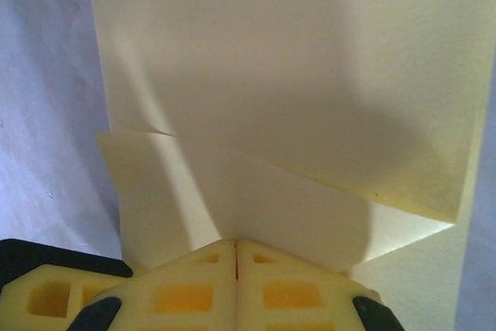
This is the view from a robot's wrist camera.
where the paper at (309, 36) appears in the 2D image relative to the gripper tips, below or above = above
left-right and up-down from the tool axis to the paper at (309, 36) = right by 0.01 m and up by 0.06 m
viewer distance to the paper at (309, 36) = 0.07 m
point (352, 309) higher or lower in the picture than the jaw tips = lower
